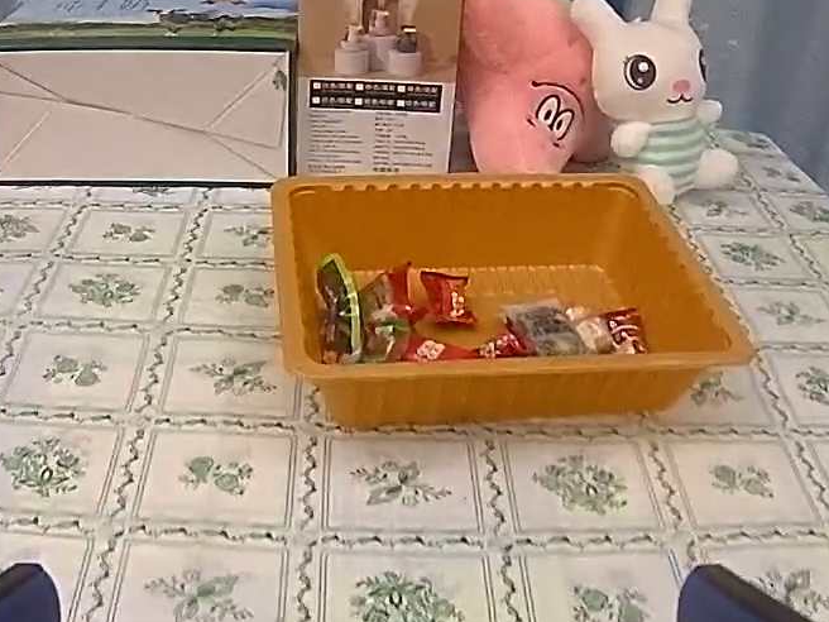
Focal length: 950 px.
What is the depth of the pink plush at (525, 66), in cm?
83.1
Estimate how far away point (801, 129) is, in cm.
101.6
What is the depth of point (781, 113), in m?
1.01
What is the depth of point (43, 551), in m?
0.46
